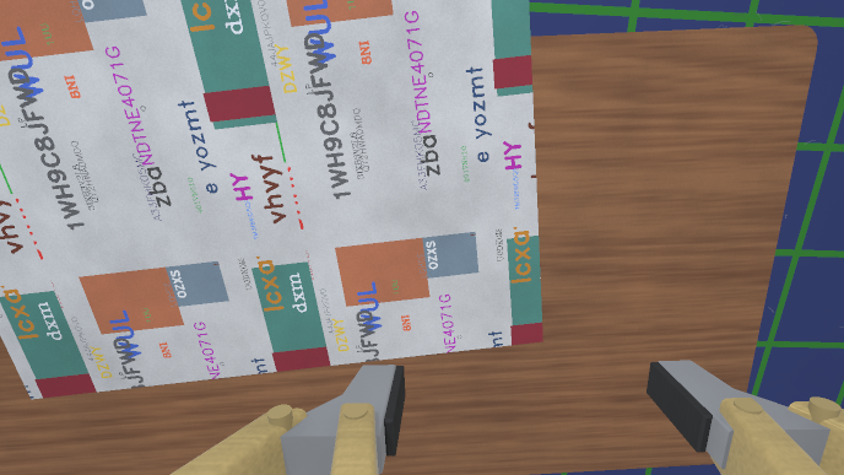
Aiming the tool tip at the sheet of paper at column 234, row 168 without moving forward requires 12.4 centimetres left and 4.9 centimetres up.
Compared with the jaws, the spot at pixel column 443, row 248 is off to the left.
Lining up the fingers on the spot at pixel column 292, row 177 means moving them 9.7 centimetres left and 4.4 centimetres up.
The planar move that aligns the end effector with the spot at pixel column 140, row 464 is 20.8 centimetres left and 12.8 centimetres down.
